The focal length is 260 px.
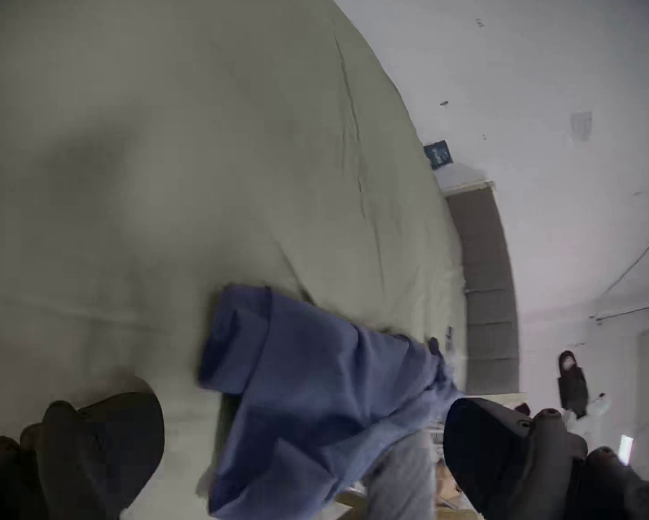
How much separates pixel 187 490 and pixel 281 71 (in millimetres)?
316

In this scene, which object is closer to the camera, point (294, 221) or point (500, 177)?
point (294, 221)

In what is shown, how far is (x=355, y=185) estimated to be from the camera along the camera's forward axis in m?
0.295

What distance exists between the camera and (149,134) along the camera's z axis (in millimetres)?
93

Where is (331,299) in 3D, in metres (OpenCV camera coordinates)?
(0.006, 0.033, 0.211)

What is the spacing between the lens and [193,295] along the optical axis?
109 millimetres

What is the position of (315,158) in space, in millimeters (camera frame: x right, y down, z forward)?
(-7, -93, 223)

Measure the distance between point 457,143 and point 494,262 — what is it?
69.8 cm

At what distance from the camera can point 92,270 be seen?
0.070 m

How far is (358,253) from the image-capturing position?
27.0 cm

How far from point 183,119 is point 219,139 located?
0.025 meters

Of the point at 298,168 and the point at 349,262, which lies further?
the point at 349,262

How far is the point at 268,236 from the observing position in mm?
158

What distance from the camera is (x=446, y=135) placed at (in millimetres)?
1176

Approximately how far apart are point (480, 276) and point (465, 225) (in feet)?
0.969

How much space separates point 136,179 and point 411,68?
3.928ft

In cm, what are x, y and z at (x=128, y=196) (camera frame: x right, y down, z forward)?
(-8.2, -2.9, 8.5)

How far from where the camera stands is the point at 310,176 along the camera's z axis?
21.1 cm

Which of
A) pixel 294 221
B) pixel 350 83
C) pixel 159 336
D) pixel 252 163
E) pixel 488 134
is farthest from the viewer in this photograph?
pixel 488 134

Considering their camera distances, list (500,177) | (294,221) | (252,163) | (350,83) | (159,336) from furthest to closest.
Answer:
(500,177), (350,83), (294,221), (252,163), (159,336)

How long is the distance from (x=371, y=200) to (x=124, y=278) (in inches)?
11.81

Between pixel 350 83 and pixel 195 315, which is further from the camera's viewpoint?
pixel 350 83

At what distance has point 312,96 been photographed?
0.790 feet
